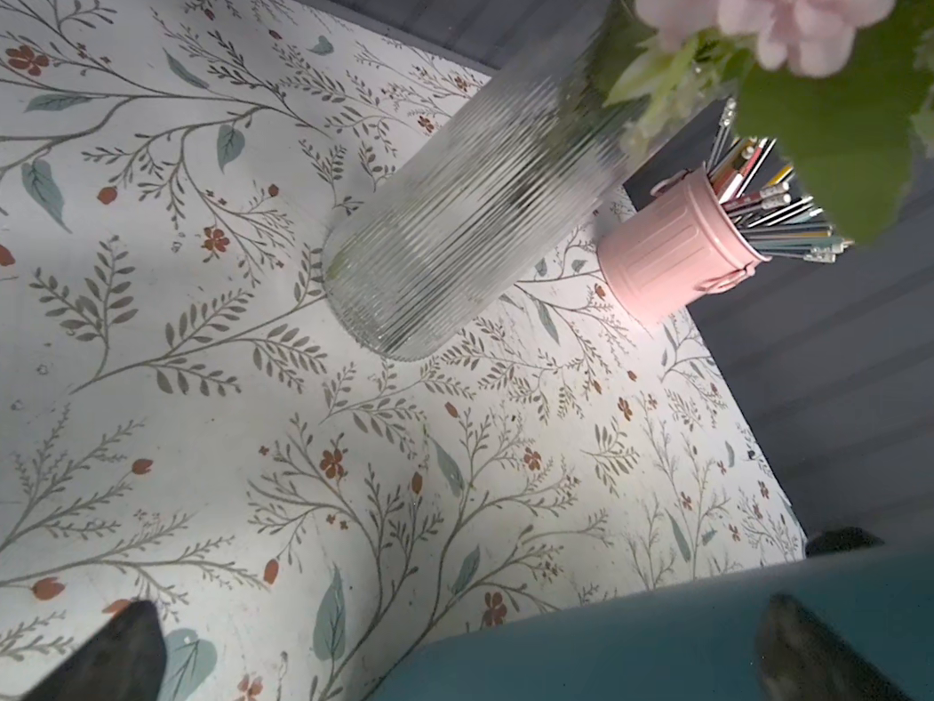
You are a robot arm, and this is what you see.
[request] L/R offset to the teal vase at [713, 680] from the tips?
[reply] Right 6.1 cm.
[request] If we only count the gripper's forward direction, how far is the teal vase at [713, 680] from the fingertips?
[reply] 2.6 cm.
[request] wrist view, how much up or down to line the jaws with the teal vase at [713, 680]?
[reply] Down 5.5 cm.
